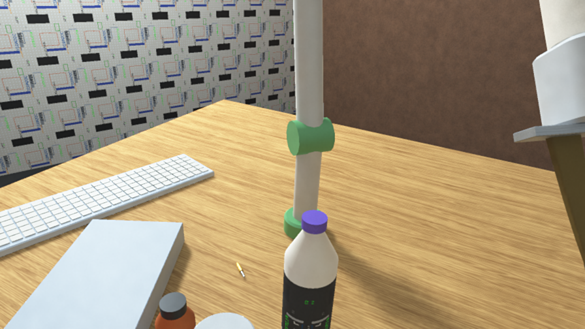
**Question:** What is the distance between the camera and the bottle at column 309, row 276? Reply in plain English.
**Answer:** Estimated at 440 millimeters.

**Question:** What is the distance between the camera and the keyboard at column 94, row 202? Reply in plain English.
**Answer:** Estimated at 764 millimeters.

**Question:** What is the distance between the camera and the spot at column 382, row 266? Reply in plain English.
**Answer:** Estimated at 656 millimeters.

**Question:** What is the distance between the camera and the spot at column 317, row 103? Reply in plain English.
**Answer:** Estimated at 618 millimeters.

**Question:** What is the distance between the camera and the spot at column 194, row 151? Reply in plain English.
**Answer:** Estimated at 1036 millimeters.

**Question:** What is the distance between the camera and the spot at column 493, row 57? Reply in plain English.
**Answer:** Estimated at 2255 millimeters.

